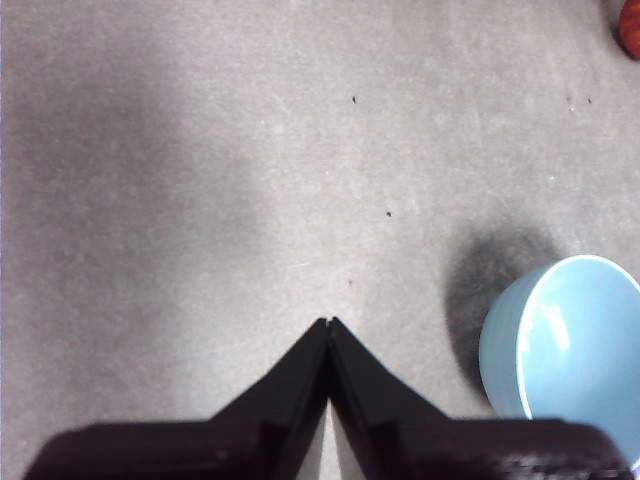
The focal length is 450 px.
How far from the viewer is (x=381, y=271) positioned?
26.5 centimetres

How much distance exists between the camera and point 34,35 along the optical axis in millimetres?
211

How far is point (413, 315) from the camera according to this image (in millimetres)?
269

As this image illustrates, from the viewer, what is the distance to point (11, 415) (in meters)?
0.185

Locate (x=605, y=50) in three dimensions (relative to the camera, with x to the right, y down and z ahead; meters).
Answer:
(0.233, -0.160, 0.382)

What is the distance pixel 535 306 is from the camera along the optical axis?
0.311m

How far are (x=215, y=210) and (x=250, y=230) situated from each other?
2.0cm

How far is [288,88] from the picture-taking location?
25.9 cm

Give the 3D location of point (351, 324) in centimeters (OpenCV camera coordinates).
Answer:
(1.3, 4.7, 25.2)

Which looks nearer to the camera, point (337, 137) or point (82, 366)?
point (82, 366)

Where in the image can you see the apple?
(630,27)

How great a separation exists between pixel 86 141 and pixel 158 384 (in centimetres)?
11.8

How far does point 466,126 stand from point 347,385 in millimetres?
258

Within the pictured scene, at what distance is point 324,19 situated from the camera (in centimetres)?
27.6

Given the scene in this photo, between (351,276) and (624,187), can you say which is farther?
(624,187)

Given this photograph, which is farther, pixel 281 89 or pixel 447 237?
pixel 447 237

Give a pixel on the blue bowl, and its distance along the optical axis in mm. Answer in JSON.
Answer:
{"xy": [571, 350], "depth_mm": 316}

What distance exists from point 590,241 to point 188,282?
291mm

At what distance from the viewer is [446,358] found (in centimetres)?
27.5
